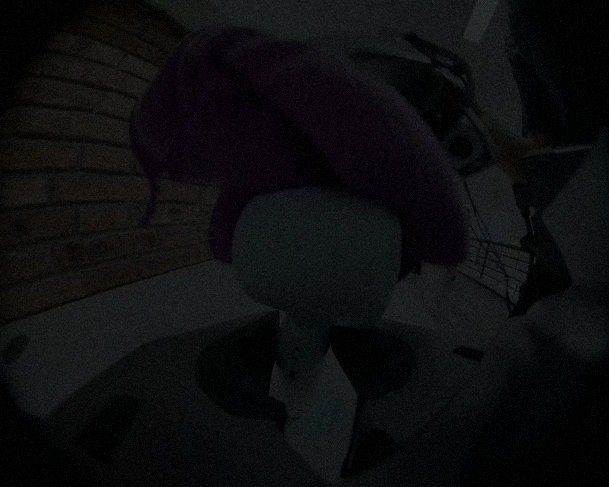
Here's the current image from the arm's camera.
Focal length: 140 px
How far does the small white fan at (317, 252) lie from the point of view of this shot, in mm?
48 millimetres
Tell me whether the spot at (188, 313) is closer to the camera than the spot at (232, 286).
yes
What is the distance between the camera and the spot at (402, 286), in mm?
368 millimetres
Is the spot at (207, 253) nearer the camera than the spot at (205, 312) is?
no
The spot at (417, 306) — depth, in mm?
264 millimetres
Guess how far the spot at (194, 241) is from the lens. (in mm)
363 millimetres
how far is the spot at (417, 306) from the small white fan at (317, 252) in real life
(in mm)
364 millimetres
